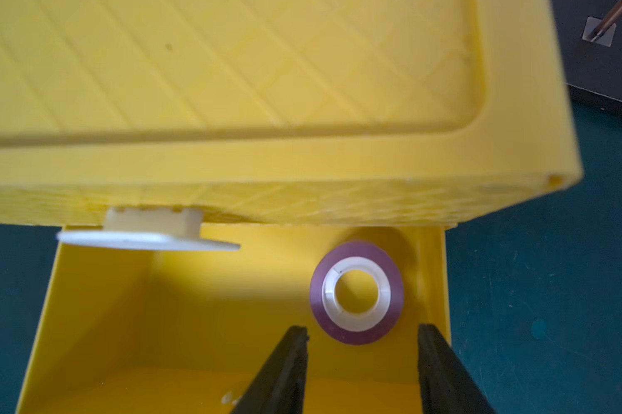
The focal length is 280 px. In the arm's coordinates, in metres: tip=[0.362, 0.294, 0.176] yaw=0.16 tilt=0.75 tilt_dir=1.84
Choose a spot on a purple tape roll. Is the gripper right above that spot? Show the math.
Purple tape roll: pixel (331, 270)
Where the gripper would land: (368, 311)
Error right in the image ≈ -0.025 m
Error up in the image ≈ 0.024 m
Image right, in the arm's axes = (cos(yaw), sin(yaw)) = (cos(0.16), sin(0.16)) = (0.987, 0.159)
Image up, in the arm's axes = (-sin(yaw), cos(yaw)) = (-0.159, 0.987)
Move = error right × image right + error up × image up = -0.025 × (0.987, 0.159) + 0.024 × (-0.159, 0.987) = (-0.028, 0.020) m
New position = tip + move = (0.362, 0.294) + (-0.028, 0.020) = (0.334, 0.314) m
Distance to move = √((-0.028)² + 0.020²) = 0.034 m
Lined up (within 0.02 m)? 0.034 ≥ 0.02, so no
